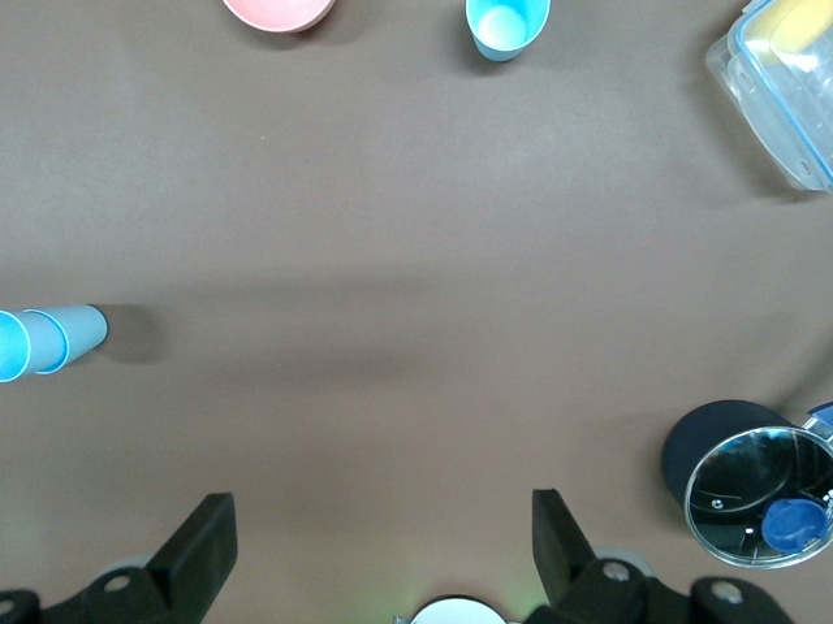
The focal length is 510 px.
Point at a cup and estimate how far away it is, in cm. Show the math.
Pixel: (504, 26)
Endpoints: (471, 31), (539, 31)
Size in pixels = 539 - 471 = 68 px
Actual size: about 6.9 cm
Distance = focal length * actual size / size in pixels = 510 * 6.9 / 68 = 51.8 cm
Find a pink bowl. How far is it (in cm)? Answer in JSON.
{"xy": [276, 22], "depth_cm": 53.9}
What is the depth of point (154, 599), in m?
0.098
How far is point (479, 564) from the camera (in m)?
0.688
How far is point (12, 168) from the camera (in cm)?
61.2
